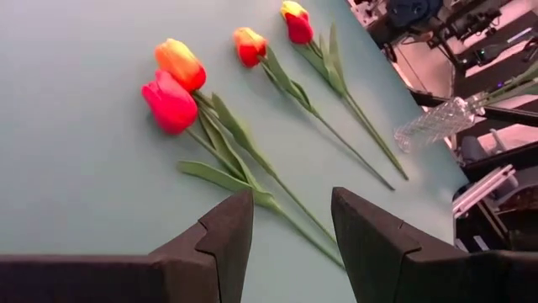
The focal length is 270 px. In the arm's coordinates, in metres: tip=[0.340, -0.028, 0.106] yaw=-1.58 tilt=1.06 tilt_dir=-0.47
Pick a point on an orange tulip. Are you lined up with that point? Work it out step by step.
Orange tulip: pixel (178, 61)
Going straight down, the gripper lands at: (179, 251)
Gap right in the image: about -0.040 m
Gap up in the image: about 0.132 m
Image right, in the arm's axes = (cos(yaw), sin(yaw)) = (cos(-1.58), sin(-1.58)) = (-0.009, -1.000)
Image up, in the arm's axes = (-sin(yaw), cos(yaw)) = (1.000, -0.009)
Move = gap right * image right + gap up * image up = -0.040 * (-0.009, -1.000) + 0.132 * (1.000, -0.009) = (0.132, 0.039) m
Goal = tip + move = (0.340, -0.028) + (0.132, 0.039) = (0.472, 0.011) m
Distance to move = sqrt(0.132^2 + 0.039^2) = 0.138 m
Lined up (within 0.02 m)? 0.138 >= 0.02, so no
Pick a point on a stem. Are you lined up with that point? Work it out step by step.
Stem: pixel (328, 125)
Going straight down, the gripper lands at: (179, 251)
Gap right in the image: about 0.169 m
Gap up in the image: about 0.184 m
Image right, in the arm's axes = (cos(yaw), sin(yaw)) = (cos(-1.58), sin(-1.58)) = (-0.009, -1.000)
Image up, in the arm's axes = (-sin(yaw), cos(yaw)) = (1.000, -0.009)
Move = gap right * image right + gap up * image up = 0.169 * (-0.009, -1.000) + 0.184 * (1.000, -0.009) = (0.182, -0.171) m
Goal = tip + move = (0.340, -0.028) + (0.182, -0.171) = (0.522, -0.199) m
Distance to move = sqrt(0.182^2 + (-0.171)^2) = 0.250 m
Lined up (within 0.02 m)? 0.250 >= 0.02, so no
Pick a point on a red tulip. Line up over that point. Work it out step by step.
Red tulip: pixel (171, 101)
Going straight down, the gripper lands at: (179, 251)
Gap right in the image: about -0.037 m
Gap up in the image: about 0.096 m
Image right, in the arm's axes = (cos(yaw), sin(yaw)) = (cos(-1.58), sin(-1.58)) = (-0.009, -1.000)
Image up, in the arm's axes = (-sin(yaw), cos(yaw)) = (1.000, -0.009)
Move = gap right * image right + gap up * image up = -0.037 * (-0.009, -1.000) + 0.096 * (1.000, -0.009) = (0.096, 0.036) m
Goal = tip + move = (0.340, -0.028) + (0.096, 0.036) = (0.436, 0.008) m
Distance to move = sqrt(0.096^2 + 0.036^2) = 0.103 m
Lined up before the move (within 0.02 m)? 0.103 >= 0.02, so no
